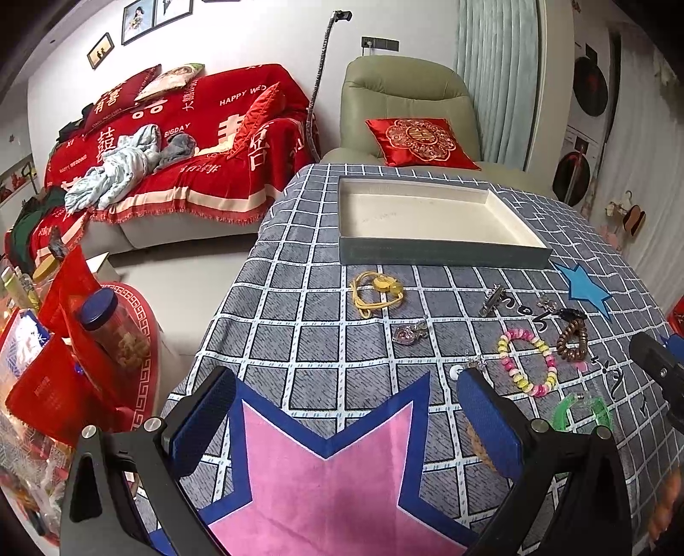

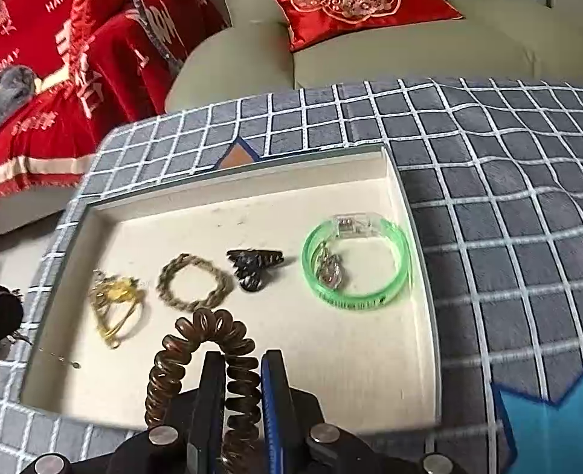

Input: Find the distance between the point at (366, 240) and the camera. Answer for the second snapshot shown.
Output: ~271 mm
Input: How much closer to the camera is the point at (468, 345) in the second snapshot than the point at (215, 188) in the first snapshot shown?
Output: 708 mm
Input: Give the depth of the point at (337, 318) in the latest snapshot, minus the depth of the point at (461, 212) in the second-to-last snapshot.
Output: -161 mm
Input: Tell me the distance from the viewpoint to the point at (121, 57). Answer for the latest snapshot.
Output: ~734 mm
